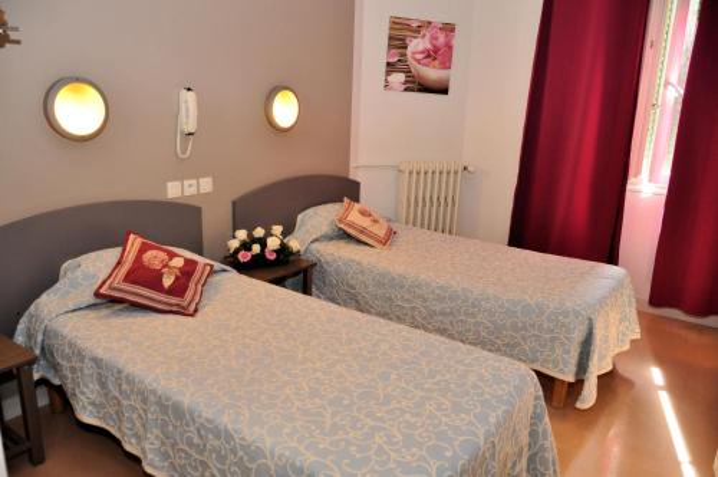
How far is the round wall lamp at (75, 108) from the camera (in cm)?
239.8
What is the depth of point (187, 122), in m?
2.811
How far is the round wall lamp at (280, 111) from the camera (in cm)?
338.1
